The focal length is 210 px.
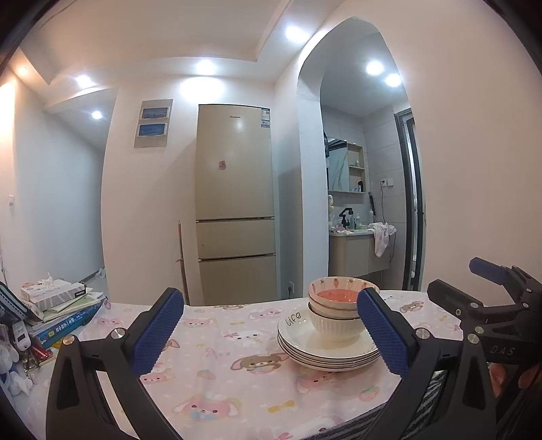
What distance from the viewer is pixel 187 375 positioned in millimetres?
238

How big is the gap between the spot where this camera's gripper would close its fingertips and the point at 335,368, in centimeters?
20.1

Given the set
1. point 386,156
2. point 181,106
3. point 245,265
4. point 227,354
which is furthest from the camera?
point 386,156

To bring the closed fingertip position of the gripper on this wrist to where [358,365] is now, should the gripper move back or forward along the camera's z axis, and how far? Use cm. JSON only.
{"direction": "forward", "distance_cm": 9.3}

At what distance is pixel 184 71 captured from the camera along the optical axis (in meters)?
1.50

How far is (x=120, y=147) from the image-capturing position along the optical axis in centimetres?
141.4

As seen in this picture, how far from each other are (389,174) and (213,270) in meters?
2.08

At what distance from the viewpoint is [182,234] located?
1548 millimetres

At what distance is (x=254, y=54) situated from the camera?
57.61 inches

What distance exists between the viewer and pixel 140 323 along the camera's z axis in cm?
7.2

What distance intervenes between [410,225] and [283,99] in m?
1.84

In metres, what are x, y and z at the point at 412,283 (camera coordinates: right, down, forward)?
(1.632, 0.636, 1.935)

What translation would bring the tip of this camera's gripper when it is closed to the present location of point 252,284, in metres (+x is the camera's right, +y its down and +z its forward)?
(-0.125, 0.346, 1.236)

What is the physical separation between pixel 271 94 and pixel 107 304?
223.7 cm

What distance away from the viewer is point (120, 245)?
1.45 meters

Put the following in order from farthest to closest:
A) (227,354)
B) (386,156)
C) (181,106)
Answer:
1. (386,156)
2. (181,106)
3. (227,354)

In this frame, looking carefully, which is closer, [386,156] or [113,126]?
[113,126]

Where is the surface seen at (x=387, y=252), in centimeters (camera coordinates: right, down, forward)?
(120.0, 25.0, 188.8)

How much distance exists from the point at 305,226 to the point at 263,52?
1.61m

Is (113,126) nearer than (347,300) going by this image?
No

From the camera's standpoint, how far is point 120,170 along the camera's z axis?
1432 millimetres

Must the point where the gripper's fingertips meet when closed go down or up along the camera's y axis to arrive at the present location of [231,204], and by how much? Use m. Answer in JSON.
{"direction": "up", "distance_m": 0.188}

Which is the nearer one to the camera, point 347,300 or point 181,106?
point 347,300

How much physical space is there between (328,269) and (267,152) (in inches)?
44.48

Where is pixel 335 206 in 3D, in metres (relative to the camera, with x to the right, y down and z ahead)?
(0.701, -0.239, 2.173)

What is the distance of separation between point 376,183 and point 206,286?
7.072ft

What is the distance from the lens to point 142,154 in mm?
1499
